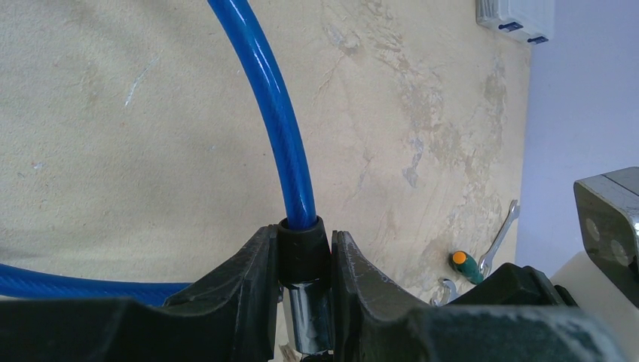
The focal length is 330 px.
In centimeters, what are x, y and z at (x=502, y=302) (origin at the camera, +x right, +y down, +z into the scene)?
(8.1, 5.4, 14.6)

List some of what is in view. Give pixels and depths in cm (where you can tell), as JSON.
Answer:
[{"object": "blue cable lock", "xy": [270, 105]}, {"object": "green screwdriver", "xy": [466, 265], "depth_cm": 42.2}, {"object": "black collar", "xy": [303, 253], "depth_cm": 13.0}]

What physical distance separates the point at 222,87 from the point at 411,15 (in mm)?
248

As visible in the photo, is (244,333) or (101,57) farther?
(101,57)

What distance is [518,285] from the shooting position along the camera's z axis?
0.145m

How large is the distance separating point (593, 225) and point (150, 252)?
230 mm

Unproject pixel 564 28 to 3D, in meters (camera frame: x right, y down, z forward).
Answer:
(0.463, -0.296, 0.619)

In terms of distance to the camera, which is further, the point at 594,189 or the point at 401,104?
the point at 401,104

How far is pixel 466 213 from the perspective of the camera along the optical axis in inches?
18.25

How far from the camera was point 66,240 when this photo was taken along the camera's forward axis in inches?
6.78

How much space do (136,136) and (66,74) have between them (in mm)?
44

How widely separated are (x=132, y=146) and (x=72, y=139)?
0.094 ft

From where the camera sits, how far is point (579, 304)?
14.4 cm

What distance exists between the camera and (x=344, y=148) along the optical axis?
11.94 inches

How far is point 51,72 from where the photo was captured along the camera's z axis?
0.165 meters

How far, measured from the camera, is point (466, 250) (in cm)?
46.8

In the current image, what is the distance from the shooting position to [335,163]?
0.296 m
